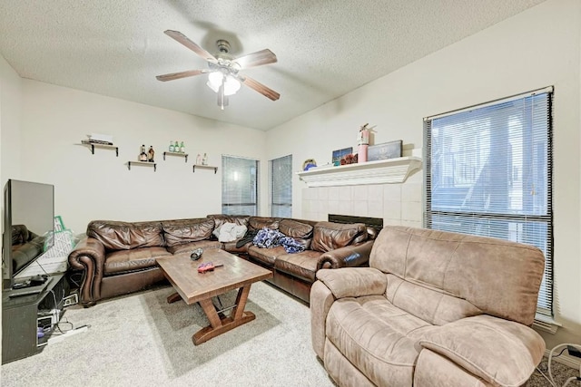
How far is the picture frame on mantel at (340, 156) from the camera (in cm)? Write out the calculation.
Edge pixels: (331, 153), (352, 153)
Physical size ≈ 30.6 cm
Size in pixels = 352 - 331 = 21 px
Focal length ≈ 230 px
Depth = focal length · physical size / size in pixels = 230 · 30.6 / 21 = 335.1 cm
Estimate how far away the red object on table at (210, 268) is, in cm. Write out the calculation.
Edge pixels: (197, 270), (223, 264)
Physical size ≈ 25.9 cm
Size in pixels = √((223 - 197)² + (270 - 264)²) = 27 px
Depth = focal length · physical size / size in pixels = 230 · 25.9 / 27 = 220.6 cm
